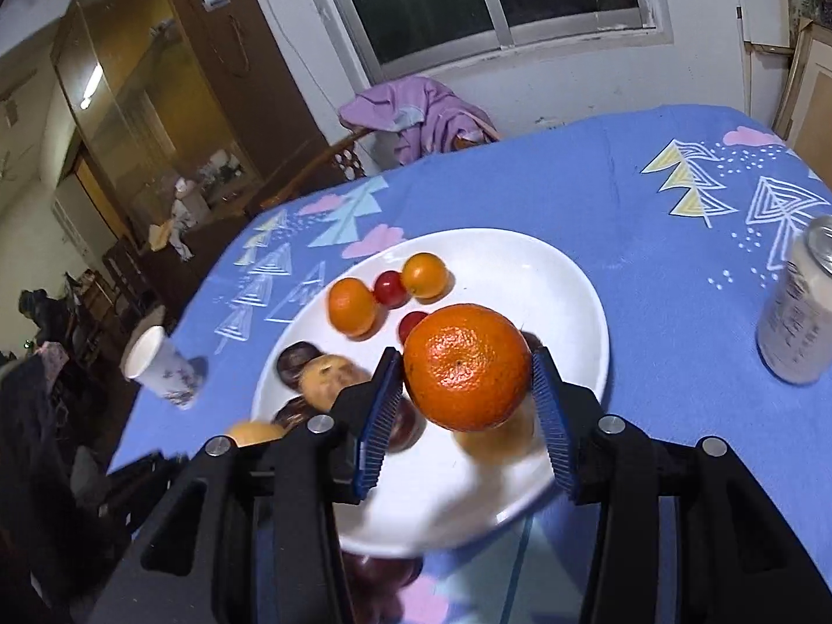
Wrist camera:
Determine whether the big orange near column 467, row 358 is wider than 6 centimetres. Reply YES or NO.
NO

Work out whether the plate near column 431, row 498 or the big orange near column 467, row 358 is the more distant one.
the plate

